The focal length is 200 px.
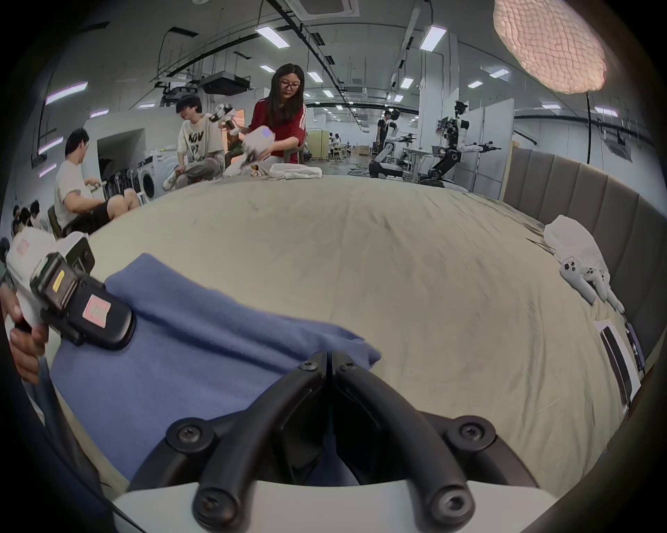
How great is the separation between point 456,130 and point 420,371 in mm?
2747

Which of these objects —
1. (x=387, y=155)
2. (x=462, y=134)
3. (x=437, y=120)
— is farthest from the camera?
(x=437, y=120)

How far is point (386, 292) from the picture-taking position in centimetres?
21.0

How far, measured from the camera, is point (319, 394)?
74 mm

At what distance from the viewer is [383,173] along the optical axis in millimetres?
3480

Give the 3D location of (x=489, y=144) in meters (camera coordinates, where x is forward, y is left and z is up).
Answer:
(1.599, -1.903, 1.496)

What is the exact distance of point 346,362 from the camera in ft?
0.279

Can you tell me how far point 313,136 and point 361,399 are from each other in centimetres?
727.8

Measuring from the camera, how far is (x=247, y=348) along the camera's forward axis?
0.128 m

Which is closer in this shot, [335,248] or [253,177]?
[335,248]

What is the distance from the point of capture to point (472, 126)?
229.4 cm

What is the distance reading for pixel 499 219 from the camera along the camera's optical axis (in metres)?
0.500

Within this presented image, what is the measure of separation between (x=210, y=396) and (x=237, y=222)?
33.6 cm

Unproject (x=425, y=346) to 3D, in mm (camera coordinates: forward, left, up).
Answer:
(153, -81, -70)

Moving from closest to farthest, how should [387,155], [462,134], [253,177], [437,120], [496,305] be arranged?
[496,305] < [253,177] < [462,134] < [387,155] < [437,120]

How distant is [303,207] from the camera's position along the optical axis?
0.443 metres

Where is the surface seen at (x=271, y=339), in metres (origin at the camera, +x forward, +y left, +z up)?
(0.132, 0.045, -0.052)

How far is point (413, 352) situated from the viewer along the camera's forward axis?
149 mm

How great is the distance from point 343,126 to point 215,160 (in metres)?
6.165

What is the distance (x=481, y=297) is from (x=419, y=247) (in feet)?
0.428

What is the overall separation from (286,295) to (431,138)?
603.3 cm

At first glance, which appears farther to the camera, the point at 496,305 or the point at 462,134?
the point at 462,134

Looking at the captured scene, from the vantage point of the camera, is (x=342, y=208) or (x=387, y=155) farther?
(x=387, y=155)
